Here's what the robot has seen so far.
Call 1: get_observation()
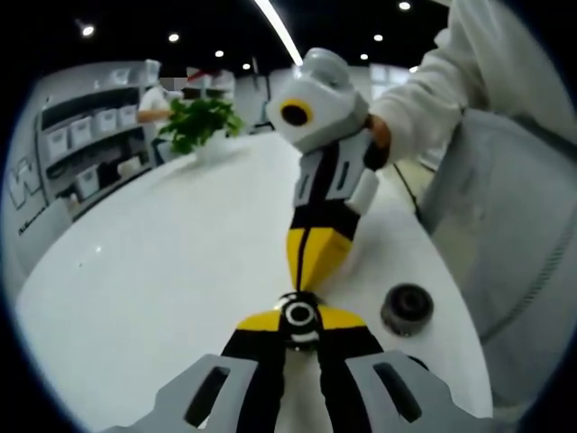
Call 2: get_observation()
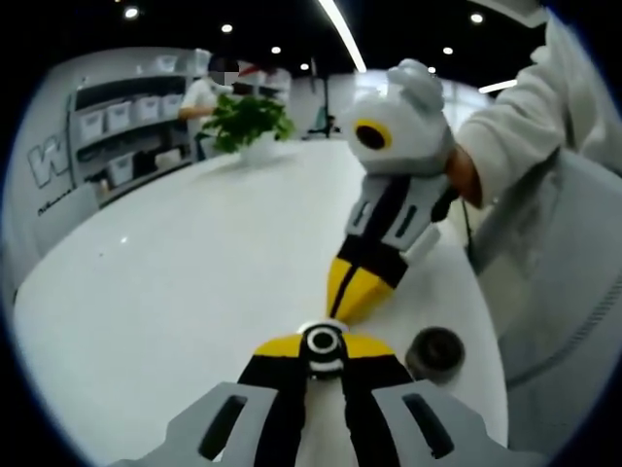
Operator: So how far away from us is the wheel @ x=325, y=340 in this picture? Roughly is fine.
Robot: 121mm.
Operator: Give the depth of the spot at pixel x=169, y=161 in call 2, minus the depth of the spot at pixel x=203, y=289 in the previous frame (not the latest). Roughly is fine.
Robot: 1652mm.
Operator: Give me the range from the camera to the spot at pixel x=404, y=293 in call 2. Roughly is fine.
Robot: 179mm.
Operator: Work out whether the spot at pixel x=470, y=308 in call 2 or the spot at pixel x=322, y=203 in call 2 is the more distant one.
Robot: The spot at pixel x=322, y=203 in call 2.
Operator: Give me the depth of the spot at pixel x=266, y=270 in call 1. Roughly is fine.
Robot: 188mm.
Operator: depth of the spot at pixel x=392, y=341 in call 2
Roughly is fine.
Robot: 136mm.
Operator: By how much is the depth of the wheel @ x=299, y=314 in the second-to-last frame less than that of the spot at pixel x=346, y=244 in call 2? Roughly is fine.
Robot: 47mm.
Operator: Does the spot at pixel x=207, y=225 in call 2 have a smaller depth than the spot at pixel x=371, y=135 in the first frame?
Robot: No.
